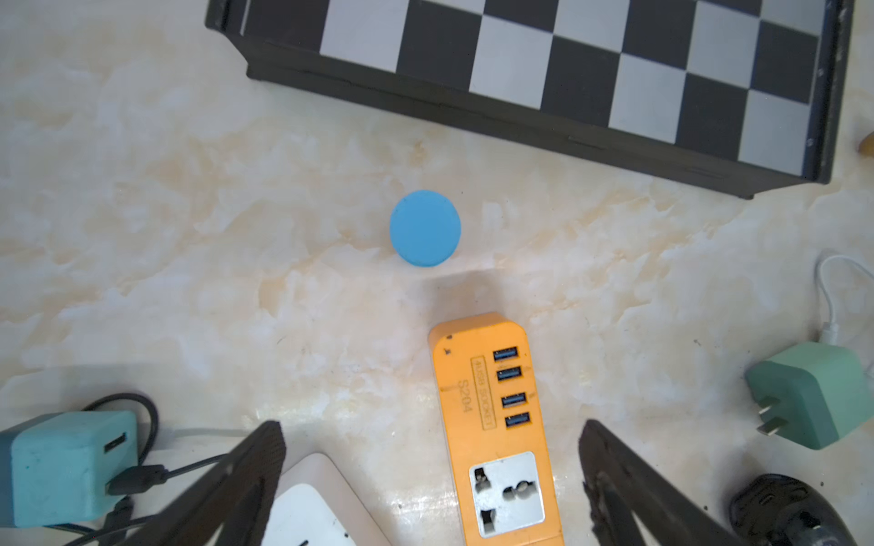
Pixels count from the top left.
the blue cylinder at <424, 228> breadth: 1 inch
